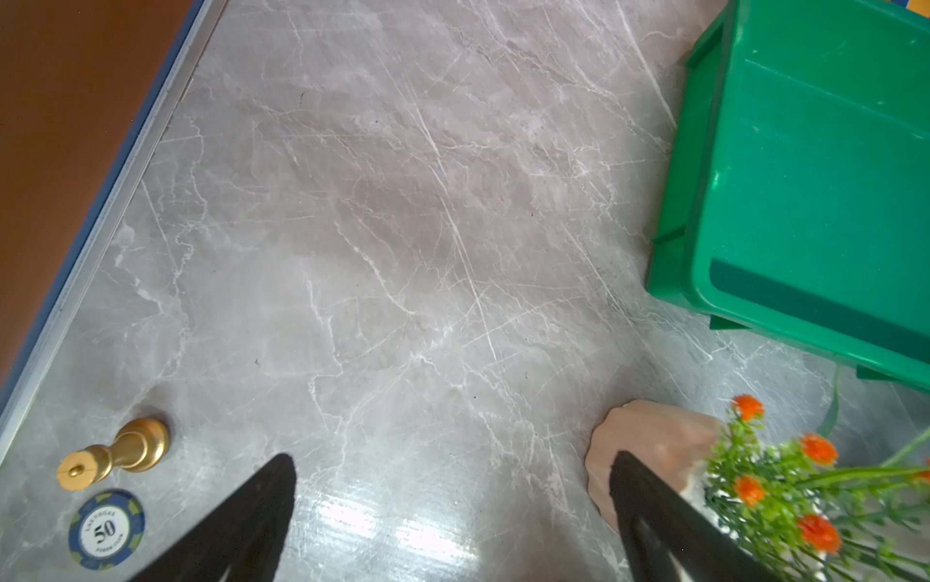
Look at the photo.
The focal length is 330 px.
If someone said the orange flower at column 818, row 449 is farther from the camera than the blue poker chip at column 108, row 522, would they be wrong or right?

Wrong.

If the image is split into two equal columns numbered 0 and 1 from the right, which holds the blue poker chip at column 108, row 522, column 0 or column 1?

Column 1.

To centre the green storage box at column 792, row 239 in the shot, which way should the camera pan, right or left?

Right.

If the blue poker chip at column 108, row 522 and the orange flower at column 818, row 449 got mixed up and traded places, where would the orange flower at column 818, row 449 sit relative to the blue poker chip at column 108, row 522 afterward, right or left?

Left.

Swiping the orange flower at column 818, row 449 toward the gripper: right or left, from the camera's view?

Left.

